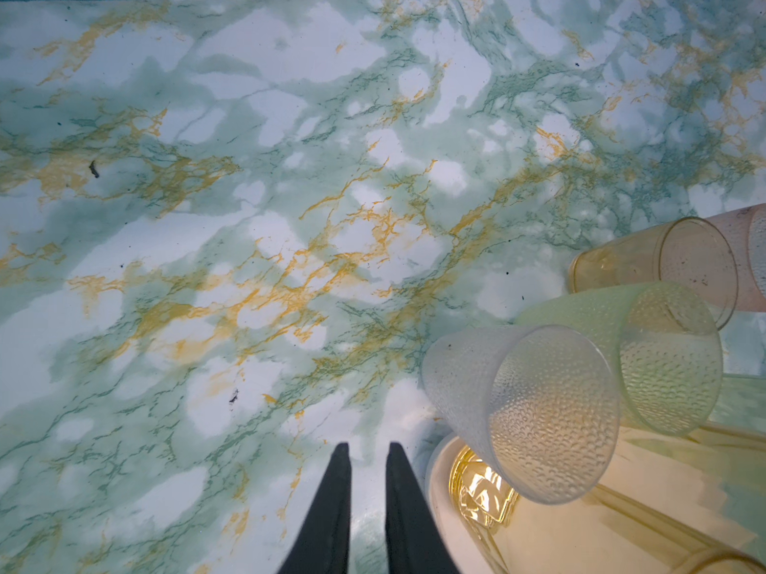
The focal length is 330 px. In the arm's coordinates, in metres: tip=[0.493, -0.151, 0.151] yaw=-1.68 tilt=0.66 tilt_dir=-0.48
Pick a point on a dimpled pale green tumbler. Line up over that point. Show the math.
Dimpled pale green tumbler: at (657, 306)
Spot straight below the gripper: (308, 383)
Error right in the image ≈ 0.183 m
Error up in the image ≈ 0.046 m
Image right, in the arm's axes = (cos(yaw), sin(yaw)) = (cos(-1.68), sin(-1.68)) = (-0.109, -0.994)
Image up, in the arm's axes = (-sin(yaw), cos(yaw)) = (0.994, -0.109)
Move = error right × image right + error up × image up = 0.183 × (-0.109, -0.994) + 0.046 × (0.994, -0.109) = (0.026, -0.187) m
New position = tip + move = (0.493, -0.151) + (0.026, -0.187) = (0.519, -0.338) m
Length of the move = √(0.026² + (-0.187)²) = 0.189 m
Lined up already (within 0.02 m)? 0.189 ≥ 0.02, so no
